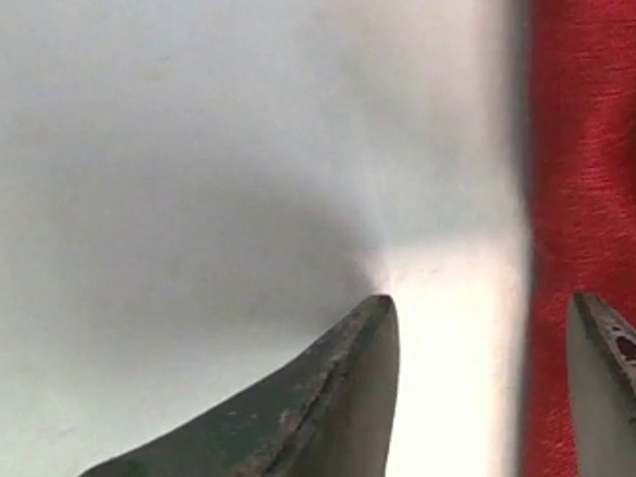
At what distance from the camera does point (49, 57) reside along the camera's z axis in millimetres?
114

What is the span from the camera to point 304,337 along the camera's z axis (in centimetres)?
14.8

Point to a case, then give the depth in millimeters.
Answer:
[631,90], 141 millimeters

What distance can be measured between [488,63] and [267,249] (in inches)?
2.01

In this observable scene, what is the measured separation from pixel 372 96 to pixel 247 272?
0.114 feet

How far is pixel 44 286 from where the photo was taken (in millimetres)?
124

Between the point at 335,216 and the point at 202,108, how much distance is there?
3.0 centimetres

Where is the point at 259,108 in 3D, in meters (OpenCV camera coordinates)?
(-0.008, -0.020, 0.130)

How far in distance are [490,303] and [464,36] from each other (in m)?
0.055

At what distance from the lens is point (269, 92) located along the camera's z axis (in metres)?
0.130

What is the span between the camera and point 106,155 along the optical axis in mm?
122

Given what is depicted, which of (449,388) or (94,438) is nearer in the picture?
(94,438)

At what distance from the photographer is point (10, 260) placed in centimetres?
12.1

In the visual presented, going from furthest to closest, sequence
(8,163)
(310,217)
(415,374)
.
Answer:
(415,374), (310,217), (8,163)

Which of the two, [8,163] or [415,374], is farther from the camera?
[415,374]

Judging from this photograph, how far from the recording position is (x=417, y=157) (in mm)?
147

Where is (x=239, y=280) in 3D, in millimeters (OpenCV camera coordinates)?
(-12, 7, 139)

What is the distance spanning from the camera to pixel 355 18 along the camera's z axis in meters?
0.132
